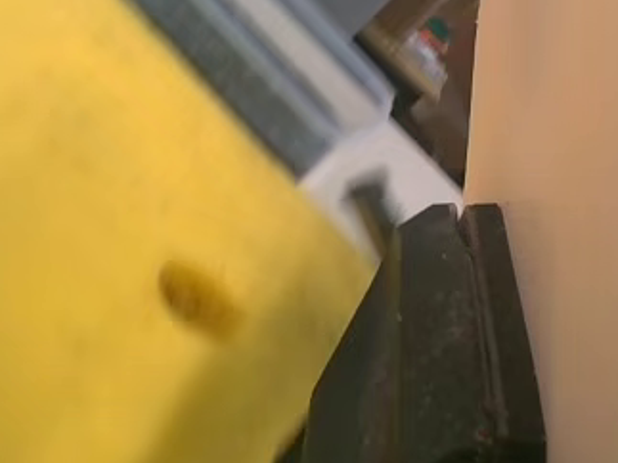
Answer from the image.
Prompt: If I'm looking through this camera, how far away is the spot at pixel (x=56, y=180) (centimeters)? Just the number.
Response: 32.9

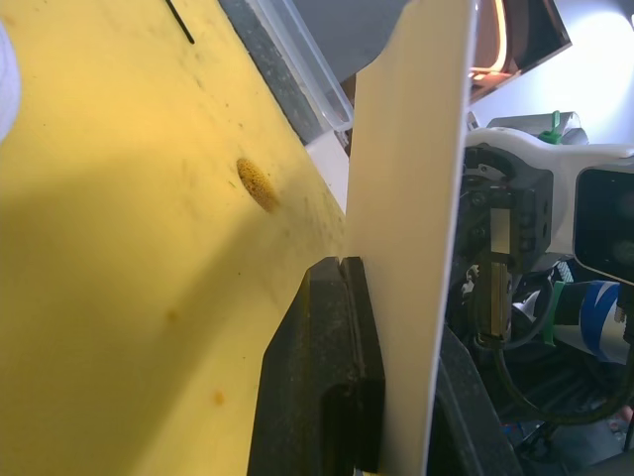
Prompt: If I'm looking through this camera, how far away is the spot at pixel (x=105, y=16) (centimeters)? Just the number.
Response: 20.3

